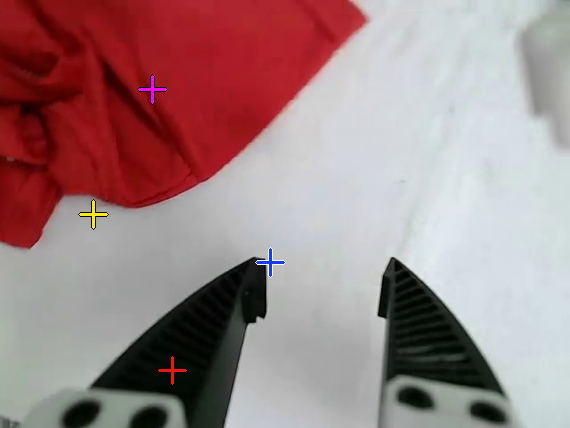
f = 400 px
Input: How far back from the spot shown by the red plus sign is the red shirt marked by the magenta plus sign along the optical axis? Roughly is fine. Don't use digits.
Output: nine centimetres
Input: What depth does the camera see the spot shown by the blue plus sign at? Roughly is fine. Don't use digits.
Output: twenty centimetres
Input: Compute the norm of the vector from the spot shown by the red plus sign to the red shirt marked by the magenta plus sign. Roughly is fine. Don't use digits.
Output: thirteen centimetres
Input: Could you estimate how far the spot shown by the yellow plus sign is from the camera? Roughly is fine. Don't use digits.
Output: twenty centimetres
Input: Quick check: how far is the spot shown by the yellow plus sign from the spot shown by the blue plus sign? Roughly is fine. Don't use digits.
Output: nine centimetres
